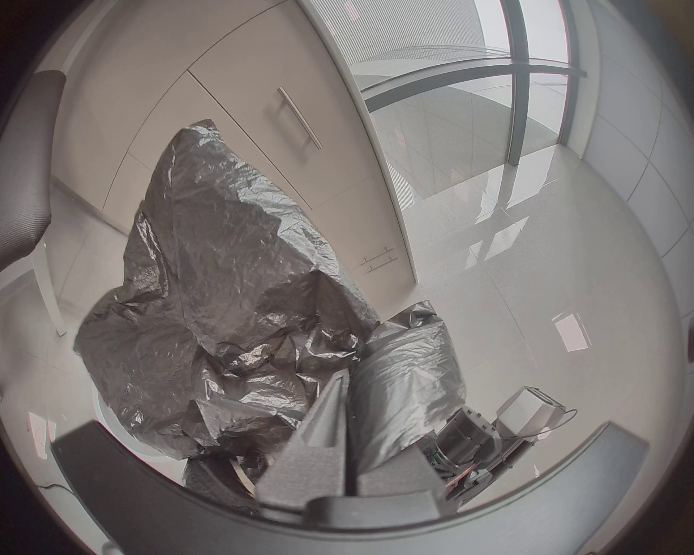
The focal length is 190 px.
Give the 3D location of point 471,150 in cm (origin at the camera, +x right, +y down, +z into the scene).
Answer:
(88.8, -90.1, 101.6)

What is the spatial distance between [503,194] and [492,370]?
3.904ft

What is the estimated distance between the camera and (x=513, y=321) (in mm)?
762

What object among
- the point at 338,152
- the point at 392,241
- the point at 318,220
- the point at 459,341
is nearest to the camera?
the point at 338,152

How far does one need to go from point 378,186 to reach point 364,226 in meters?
0.148

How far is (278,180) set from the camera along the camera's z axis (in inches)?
16.13

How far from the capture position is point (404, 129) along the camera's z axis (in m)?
0.857

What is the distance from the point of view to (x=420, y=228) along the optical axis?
1237 millimetres

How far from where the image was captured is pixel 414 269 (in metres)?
0.941

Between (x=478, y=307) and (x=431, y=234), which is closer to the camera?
(x=478, y=307)

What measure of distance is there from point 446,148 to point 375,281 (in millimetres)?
1009

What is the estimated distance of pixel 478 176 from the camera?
3.898 feet

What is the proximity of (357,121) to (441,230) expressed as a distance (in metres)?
1.030

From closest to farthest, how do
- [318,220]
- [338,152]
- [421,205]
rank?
[338,152], [318,220], [421,205]

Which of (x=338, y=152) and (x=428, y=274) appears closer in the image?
(x=338, y=152)

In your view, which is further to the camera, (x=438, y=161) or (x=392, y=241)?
(x=438, y=161)

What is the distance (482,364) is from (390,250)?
743 millimetres

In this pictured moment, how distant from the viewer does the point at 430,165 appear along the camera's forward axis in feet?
3.590

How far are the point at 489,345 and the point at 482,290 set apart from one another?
30.0 cm

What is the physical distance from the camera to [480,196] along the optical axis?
3.673ft

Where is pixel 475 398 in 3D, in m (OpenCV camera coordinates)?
(0.636, 0.598, 0.709)

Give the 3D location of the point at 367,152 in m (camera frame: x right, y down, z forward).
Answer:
(0.050, -0.305, 0.403)

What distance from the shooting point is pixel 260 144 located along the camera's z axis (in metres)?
0.326
